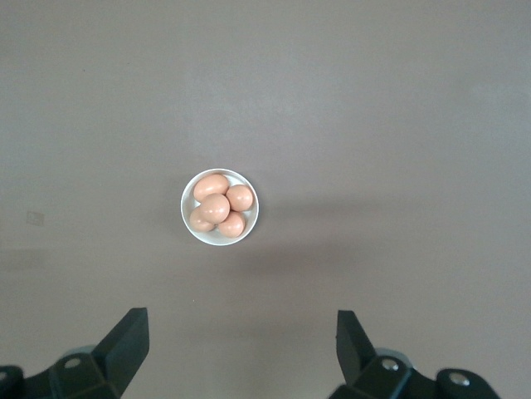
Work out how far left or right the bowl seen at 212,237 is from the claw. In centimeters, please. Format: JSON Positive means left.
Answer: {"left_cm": 7.2}
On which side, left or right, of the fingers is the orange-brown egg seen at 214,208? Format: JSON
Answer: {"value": "left"}
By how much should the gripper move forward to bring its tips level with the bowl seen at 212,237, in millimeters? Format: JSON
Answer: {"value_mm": 337}
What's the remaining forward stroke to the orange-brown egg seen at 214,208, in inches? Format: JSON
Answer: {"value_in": 11.9}
